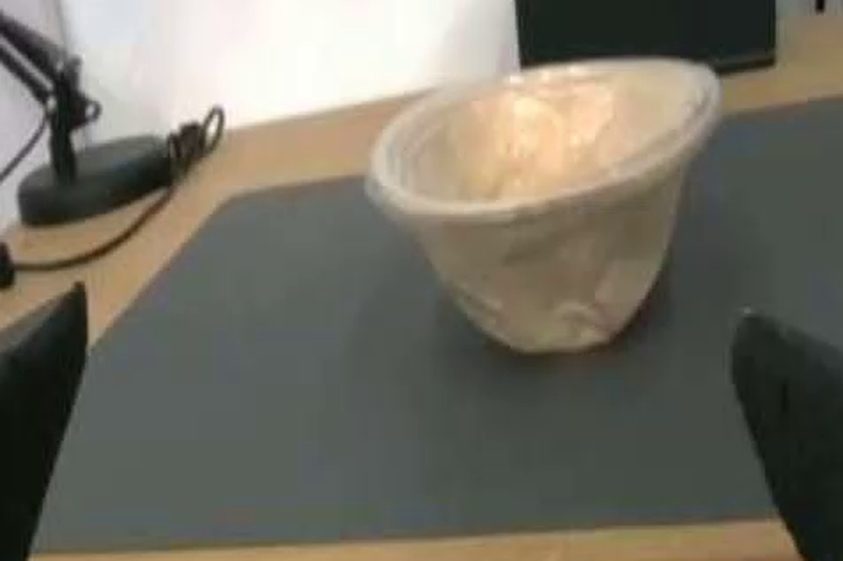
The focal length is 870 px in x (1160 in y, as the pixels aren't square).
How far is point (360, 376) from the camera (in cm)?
40.1
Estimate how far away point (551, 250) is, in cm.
31.8
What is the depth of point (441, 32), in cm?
86.8
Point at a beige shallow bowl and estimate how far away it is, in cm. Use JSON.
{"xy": [555, 149], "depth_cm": 45.3}
